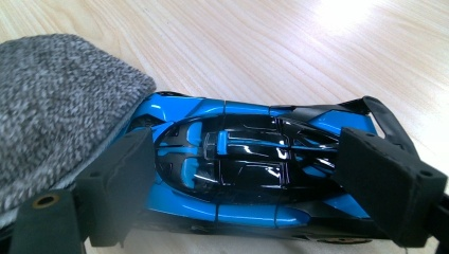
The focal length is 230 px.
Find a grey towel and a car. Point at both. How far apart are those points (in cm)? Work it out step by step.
Grey towel: pixel (73, 92), depth ≈ 10.5 cm
Car: pixel (247, 156), depth ≈ 9.7 cm
Gap across the image ≈ 8.4 cm
Depth gap = 10.5 − 9.7 = 0.8 cm
Distance = √(gap across the image² + depth gap²) = √(8.4² + 0.8²) = 8.4 cm
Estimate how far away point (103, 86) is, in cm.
11.0
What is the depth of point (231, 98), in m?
0.16
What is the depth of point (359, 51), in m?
0.19
